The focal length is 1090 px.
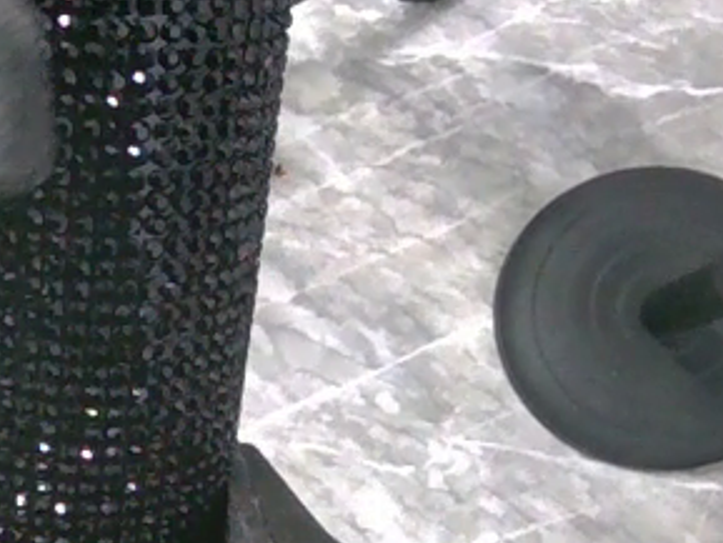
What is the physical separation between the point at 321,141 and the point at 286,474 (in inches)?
5.17

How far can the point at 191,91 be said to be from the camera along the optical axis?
0.321ft

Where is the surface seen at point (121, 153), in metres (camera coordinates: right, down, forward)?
(-0.022, -0.011, 0.096)

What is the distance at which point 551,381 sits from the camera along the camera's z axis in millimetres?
413

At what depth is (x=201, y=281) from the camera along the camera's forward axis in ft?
0.349

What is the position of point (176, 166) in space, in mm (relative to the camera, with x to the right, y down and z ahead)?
(-17, -10, 99)

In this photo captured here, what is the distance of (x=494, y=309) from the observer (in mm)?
428

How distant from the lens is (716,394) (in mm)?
411

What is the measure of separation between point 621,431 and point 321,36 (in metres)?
0.188

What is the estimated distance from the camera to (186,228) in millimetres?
103

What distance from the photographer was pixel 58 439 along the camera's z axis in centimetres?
10.4

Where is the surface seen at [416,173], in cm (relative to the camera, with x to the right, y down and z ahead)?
(1.9, -3.8, 43.8)

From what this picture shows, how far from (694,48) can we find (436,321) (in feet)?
0.461

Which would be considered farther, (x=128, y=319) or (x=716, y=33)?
(x=716, y=33)

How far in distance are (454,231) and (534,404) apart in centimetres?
7.1

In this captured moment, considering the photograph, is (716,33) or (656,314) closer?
(656,314)

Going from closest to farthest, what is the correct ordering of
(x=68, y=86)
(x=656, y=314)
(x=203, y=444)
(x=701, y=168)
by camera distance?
(x=68, y=86)
(x=203, y=444)
(x=656, y=314)
(x=701, y=168)

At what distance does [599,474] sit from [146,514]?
0.330 metres

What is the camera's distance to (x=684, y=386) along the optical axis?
16.20 inches

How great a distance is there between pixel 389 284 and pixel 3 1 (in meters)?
0.368

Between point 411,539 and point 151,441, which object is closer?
point 151,441

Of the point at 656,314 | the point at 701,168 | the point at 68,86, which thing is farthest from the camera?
the point at 701,168

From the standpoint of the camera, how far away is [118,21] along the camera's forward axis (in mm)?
92
